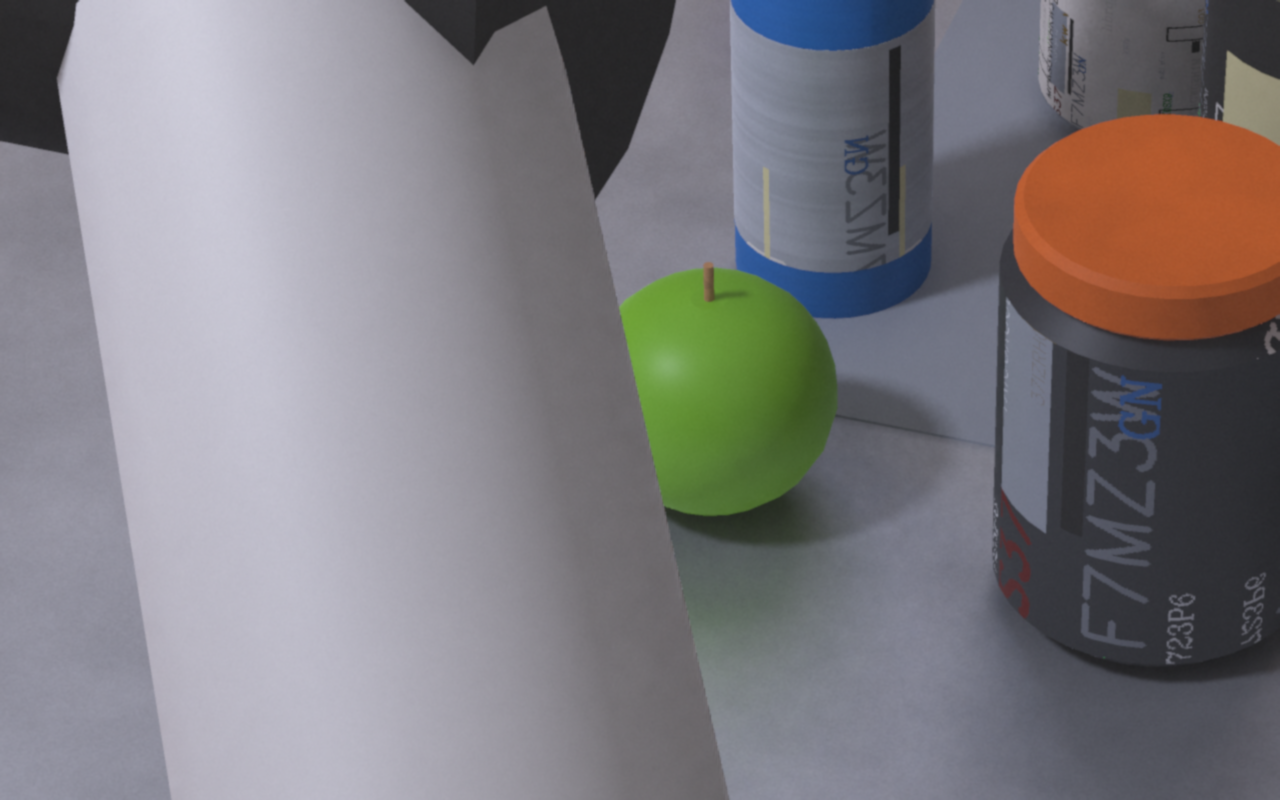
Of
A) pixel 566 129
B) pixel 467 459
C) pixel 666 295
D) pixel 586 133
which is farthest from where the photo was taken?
pixel 666 295

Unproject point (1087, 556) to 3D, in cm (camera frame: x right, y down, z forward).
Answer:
(10.3, 3.6, 103.9)

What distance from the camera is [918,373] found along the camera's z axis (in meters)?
1.152

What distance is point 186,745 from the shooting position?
553 millimetres

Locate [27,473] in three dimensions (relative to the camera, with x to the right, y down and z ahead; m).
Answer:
(-0.154, 0.018, 1.132)

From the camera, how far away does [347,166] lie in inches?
22.42

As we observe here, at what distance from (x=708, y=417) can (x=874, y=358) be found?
0.095 meters

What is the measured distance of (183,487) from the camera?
1.842 ft

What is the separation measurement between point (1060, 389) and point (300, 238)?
1.547 ft

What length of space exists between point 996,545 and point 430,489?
0.538 m

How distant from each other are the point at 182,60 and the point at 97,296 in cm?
3.4

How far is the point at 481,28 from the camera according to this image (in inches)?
23.00

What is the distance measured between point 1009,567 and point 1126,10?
19.6 cm

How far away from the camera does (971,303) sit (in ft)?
3.852

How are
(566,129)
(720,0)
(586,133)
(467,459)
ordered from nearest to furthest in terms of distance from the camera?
(467,459) → (566,129) → (586,133) → (720,0)

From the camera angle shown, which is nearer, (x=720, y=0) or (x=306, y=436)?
(x=306, y=436)

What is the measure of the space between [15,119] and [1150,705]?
1.590ft

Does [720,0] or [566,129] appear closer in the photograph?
[566,129]

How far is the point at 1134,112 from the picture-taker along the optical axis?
3.978ft

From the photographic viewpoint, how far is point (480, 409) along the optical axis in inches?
21.80

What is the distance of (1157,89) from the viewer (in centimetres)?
120.6

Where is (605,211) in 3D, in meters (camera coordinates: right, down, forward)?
(-0.009, -0.051, 1.212)

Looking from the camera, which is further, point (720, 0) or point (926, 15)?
point (720, 0)
